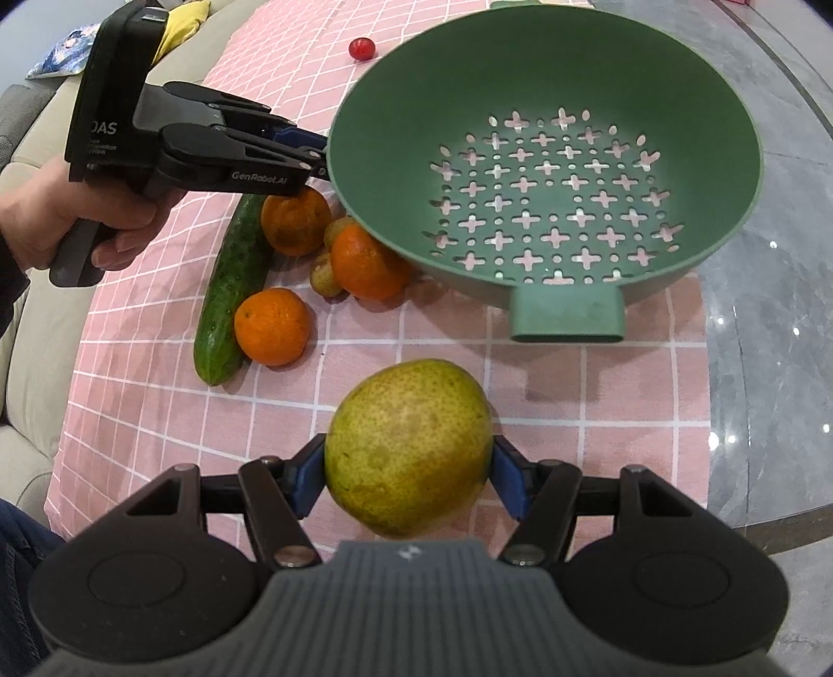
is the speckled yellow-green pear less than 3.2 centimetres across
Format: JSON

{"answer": false}

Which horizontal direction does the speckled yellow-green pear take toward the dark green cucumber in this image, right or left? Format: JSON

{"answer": "left"}

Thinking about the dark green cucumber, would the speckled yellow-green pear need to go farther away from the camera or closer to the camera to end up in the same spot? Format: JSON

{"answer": "farther"}

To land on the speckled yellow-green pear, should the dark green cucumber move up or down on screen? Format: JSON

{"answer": "down"}

